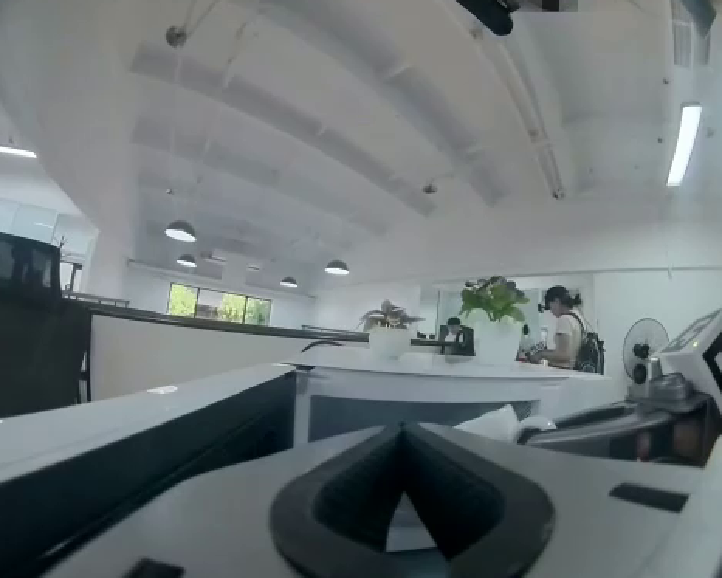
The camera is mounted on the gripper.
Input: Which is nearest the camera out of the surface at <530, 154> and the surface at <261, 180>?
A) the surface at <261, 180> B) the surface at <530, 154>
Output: B)
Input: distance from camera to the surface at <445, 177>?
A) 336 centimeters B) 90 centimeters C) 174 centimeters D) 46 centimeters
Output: A)
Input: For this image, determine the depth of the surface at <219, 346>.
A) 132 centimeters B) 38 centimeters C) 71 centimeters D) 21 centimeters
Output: C)
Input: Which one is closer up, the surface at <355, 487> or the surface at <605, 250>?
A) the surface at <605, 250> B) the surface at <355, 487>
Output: B)
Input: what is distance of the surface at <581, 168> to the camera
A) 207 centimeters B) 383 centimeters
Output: A)
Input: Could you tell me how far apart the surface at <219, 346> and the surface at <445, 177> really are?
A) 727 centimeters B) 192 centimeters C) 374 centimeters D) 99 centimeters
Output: C)
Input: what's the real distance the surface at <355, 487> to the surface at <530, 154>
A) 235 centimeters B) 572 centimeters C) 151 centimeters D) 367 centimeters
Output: D)
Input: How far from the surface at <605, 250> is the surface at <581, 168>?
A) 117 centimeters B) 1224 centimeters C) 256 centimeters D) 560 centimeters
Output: A)
